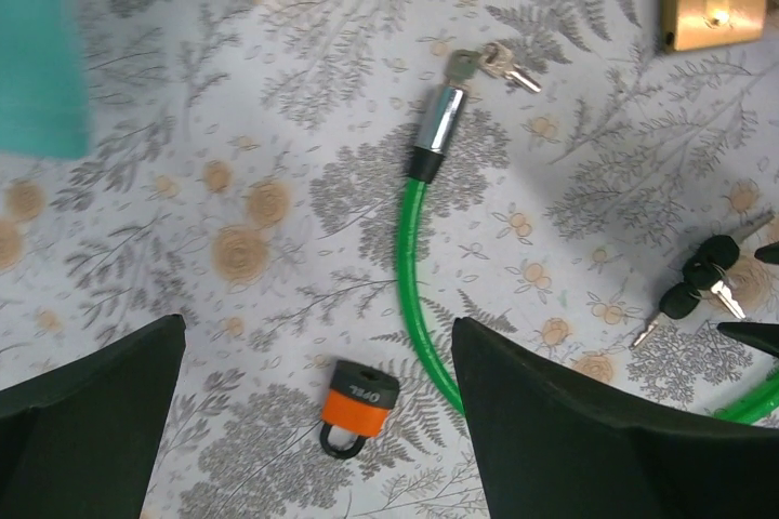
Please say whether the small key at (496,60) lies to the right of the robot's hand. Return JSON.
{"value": true}
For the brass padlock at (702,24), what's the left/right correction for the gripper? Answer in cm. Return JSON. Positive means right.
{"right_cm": 21.5}
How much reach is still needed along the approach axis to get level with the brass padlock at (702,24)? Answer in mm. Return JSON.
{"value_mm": 189}
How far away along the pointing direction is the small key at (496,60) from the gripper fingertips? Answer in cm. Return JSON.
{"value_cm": 20.0}
